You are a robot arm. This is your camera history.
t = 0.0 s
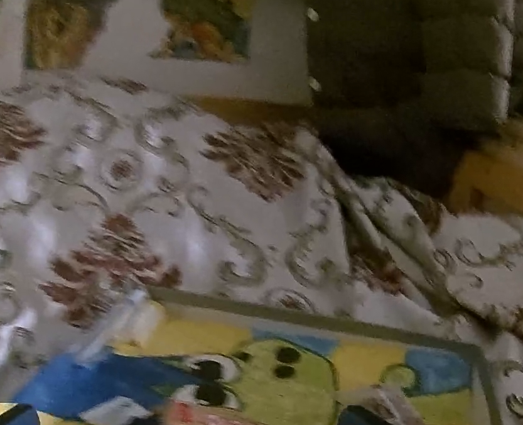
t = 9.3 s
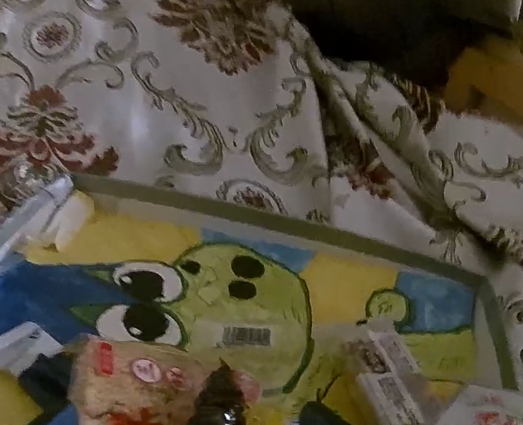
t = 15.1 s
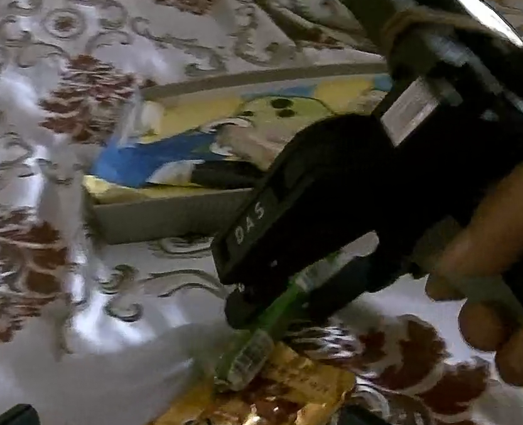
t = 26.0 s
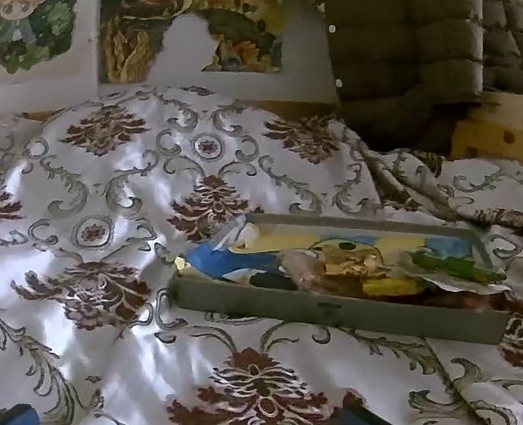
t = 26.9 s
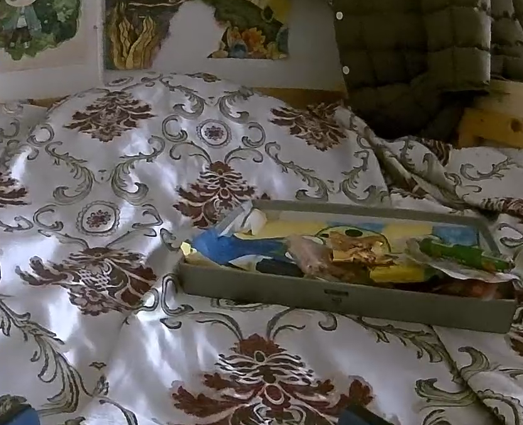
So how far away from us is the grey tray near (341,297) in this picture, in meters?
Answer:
The grey tray near (341,297) sits 0.440 meters from the camera.
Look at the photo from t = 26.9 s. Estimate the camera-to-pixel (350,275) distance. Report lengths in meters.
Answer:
Pixel (350,275) appears at a camera distance of 0.451 meters.
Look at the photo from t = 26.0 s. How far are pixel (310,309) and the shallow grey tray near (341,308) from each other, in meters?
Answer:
The distance separating pixel (310,309) and the shallow grey tray near (341,308) is roughly 0.031 meters.
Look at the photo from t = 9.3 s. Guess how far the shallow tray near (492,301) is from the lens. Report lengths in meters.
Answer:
From the lens, the shallow tray near (492,301) is about 0.316 meters away.
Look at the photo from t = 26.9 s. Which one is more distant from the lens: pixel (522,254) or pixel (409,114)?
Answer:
For pixel (522,254) versus pixel (409,114), the deeper object is pixel (409,114).
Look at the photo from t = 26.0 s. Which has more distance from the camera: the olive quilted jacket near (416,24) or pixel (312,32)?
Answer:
Between pixel (312,32) and the olive quilted jacket near (416,24), the greater distance from the camera belongs to pixel (312,32).
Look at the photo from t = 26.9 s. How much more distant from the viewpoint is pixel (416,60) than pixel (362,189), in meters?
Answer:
Pixel (416,60) is more remote from the camera than pixel (362,189) by 0.156 meters.
